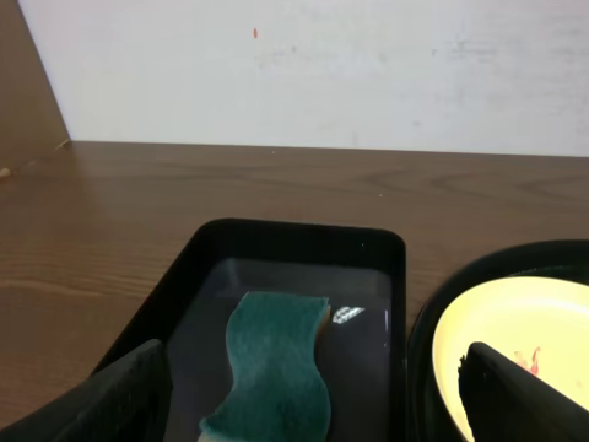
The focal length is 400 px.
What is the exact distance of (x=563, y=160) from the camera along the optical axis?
53.7cm

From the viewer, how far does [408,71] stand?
1.729ft

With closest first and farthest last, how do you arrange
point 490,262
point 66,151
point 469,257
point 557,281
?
point 557,281 → point 490,262 → point 469,257 → point 66,151

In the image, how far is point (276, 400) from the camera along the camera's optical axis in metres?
0.233

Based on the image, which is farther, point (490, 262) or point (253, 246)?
point (253, 246)

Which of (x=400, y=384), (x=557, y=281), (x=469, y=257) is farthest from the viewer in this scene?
(x=469, y=257)

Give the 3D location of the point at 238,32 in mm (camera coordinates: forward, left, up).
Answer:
(545, 75, 257)

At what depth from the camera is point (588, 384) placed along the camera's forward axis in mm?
250

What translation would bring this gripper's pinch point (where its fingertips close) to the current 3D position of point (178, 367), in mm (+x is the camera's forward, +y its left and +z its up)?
(197, 88, -72)

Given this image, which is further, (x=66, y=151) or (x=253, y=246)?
(x=66, y=151)

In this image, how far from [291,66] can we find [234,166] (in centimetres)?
16.0

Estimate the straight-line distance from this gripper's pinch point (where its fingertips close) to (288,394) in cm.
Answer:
15.8

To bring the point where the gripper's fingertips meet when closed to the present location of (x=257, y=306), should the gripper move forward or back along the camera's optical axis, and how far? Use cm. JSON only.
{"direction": "forward", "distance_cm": 20.2}

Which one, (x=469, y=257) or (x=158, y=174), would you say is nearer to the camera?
(x=469, y=257)

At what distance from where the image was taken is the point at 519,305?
304mm

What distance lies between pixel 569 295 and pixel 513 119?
319 millimetres

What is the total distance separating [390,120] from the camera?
569mm

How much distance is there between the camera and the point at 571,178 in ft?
1.615

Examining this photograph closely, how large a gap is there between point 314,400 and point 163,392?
6.20 inches

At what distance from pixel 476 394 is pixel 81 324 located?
1.097ft

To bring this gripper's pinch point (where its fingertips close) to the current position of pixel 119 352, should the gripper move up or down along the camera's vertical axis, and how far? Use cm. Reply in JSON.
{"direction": "down", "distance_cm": 5.2}

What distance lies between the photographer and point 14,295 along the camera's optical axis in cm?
37.5

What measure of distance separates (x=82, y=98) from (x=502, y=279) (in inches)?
25.76

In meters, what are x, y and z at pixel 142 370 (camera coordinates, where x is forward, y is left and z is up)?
(0.084, 0.031, -0.031)

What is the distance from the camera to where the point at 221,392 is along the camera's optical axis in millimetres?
273

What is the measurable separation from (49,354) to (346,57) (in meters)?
0.469

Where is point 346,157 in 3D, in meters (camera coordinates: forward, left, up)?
(0.584, -0.077, 0.093)
